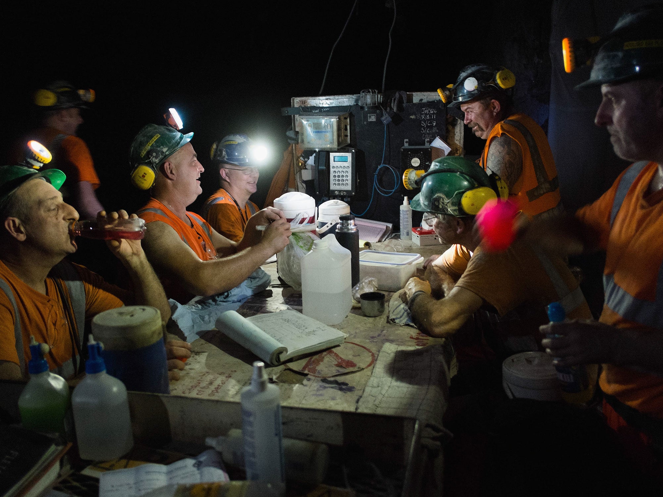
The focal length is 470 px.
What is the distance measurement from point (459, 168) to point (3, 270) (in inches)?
85.1

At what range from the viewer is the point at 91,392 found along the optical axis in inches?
48.6

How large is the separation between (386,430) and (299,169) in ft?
14.1

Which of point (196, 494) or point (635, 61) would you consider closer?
point (196, 494)

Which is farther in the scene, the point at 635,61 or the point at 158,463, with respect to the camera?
the point at 635,61

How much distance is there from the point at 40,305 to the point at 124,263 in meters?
0.40

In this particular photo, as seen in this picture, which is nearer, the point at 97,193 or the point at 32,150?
the point at 32,150

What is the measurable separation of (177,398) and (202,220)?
2.21 meters

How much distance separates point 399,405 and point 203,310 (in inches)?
49.6

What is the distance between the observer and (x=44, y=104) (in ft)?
13.0

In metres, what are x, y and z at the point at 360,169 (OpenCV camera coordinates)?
(0.32, -0.86, 5.11)

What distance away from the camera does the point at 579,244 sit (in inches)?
83.5

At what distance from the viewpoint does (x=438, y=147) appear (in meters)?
4.82

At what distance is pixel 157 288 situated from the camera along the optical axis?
240 centimetres

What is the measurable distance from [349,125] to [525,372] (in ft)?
11.8

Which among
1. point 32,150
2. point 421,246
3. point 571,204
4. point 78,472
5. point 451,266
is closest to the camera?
point 78,472

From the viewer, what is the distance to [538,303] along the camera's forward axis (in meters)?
2.38

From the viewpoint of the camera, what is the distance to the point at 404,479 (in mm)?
1146

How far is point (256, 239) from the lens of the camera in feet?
11.0

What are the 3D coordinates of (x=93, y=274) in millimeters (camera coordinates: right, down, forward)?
(-1232, 134, 2450)

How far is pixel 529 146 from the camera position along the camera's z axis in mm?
3733

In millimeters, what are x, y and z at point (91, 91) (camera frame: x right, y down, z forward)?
(-2125, -1392, 4188)

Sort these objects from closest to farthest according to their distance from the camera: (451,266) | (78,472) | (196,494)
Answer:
1. (196,494)
2. (78,472)
3. (451,266)
